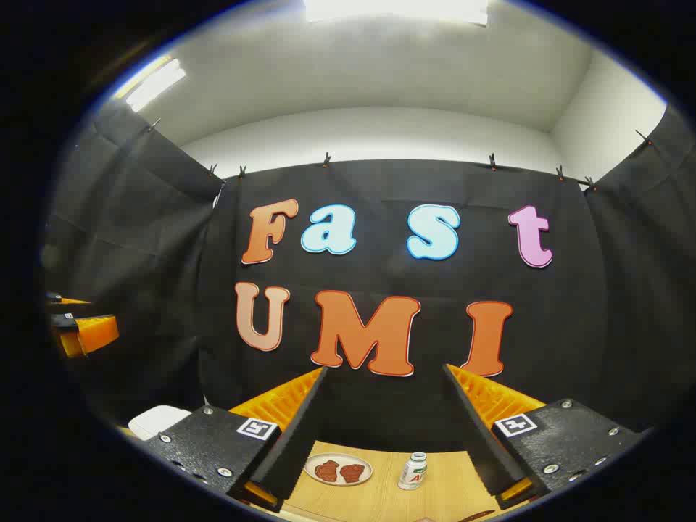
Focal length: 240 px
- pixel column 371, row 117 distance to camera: 171 cm
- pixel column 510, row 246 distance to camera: 68 cm
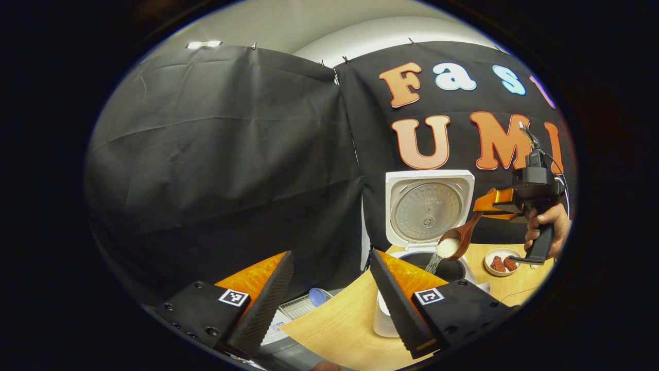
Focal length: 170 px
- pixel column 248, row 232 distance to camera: 57 cm
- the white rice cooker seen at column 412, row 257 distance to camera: 42 cm
